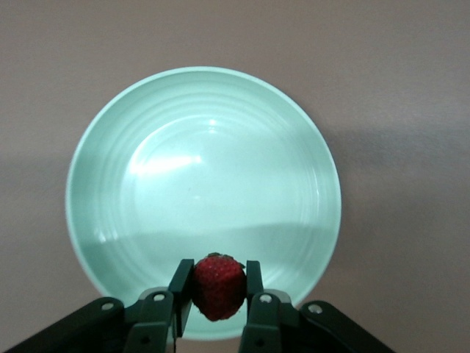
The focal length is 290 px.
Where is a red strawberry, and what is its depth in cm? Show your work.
Position in the image: (219, 277)
Opposite edges: (219, 254), (219, 319)
Apparent span = 319 - 254 = 65 px
Real span ≈ 3.2 cm
Depth = focal length × real span / apparent span = 290 × 3.2 / 65 = 14.3 cm
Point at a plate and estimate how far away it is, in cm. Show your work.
Position in the image: (201, 162)
Opposite edges: (67, 186), (338, 185)
Apparent span = √((338 - 67)² + (186 - 185)²) = 271 px
Real span ≈ 19.6 cm
Depth = focal length × real span / apparent span = 290 × 19.6 / 271 = 21.0 cm
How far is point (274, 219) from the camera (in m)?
0.225
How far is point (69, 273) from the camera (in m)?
0.242
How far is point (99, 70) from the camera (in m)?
0.224
